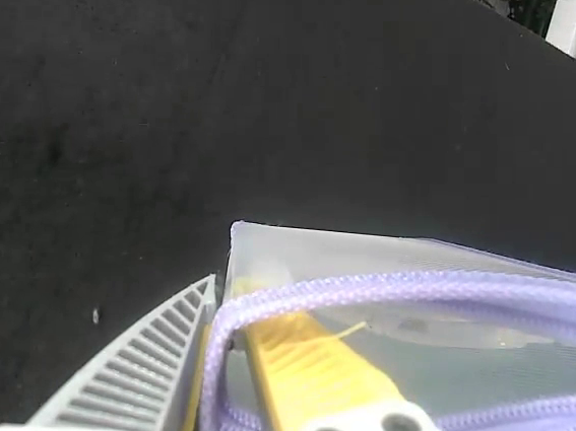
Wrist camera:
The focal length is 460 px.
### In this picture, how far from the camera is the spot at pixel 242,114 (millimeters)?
around 322 mm

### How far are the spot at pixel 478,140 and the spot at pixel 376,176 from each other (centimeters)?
around 8.7 cm

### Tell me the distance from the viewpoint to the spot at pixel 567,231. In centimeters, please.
around 33.6 cm

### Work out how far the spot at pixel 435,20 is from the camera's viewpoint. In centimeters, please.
around 36.2 cm

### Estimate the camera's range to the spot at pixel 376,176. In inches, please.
around 12.9 in

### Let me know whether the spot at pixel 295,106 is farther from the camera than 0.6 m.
nope

